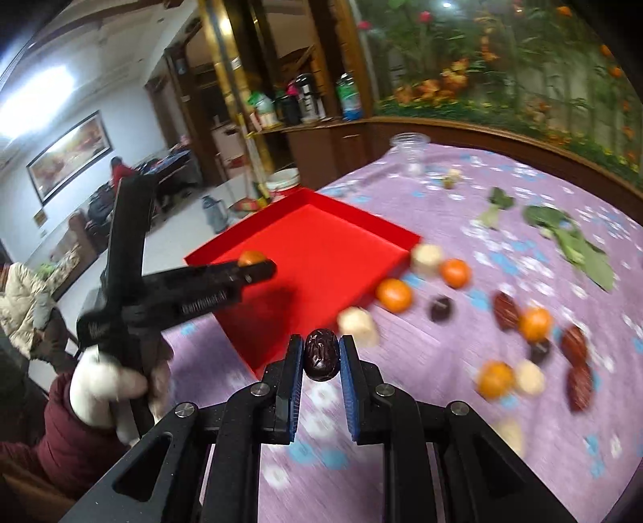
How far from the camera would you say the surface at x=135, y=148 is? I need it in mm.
2931 mm from the camera.

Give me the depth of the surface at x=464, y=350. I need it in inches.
7.5 in.

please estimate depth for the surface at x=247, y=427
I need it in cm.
It's about 5.9 cm away.

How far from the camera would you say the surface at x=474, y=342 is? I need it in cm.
19.5 cm or so.

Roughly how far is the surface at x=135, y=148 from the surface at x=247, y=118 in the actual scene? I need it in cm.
Around 290.1 cm, point to point.

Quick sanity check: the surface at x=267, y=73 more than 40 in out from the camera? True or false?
true

